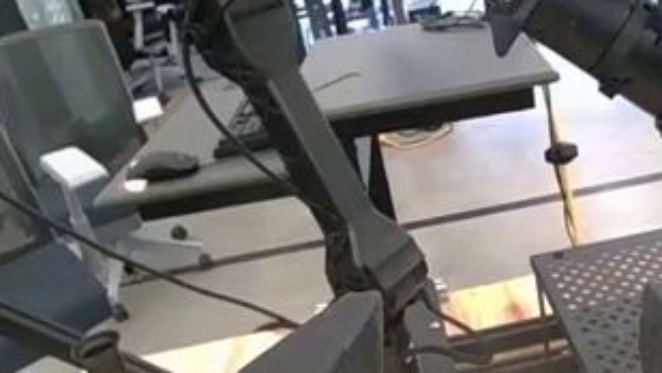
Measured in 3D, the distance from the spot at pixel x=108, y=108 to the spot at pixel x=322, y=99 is 72.2 inches.
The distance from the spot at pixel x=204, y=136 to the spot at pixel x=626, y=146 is 93.4 inches.
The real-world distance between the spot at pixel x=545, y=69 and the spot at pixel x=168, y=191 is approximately 25.2 inches.
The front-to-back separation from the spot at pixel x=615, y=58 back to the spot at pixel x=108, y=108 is 96.7 inches.
